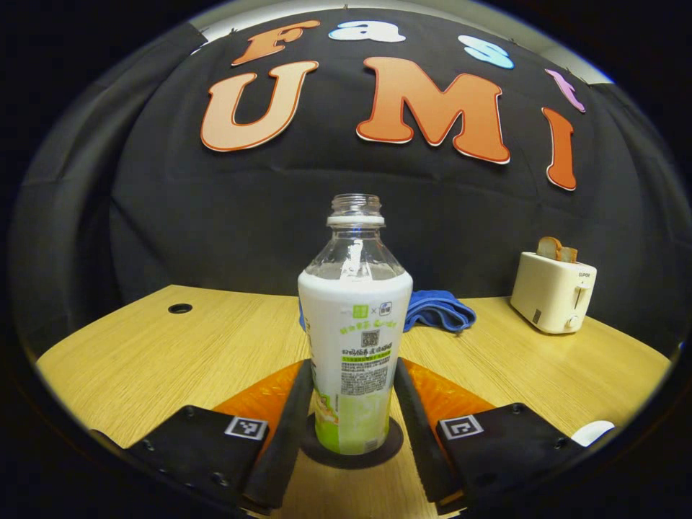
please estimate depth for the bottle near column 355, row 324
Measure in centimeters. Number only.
9.2

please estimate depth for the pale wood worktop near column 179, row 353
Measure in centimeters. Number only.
23.8

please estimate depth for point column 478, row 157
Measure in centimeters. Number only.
39.5

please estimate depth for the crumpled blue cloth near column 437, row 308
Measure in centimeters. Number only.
37.2

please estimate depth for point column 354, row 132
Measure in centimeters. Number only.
39.3

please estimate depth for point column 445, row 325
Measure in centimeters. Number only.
36.3

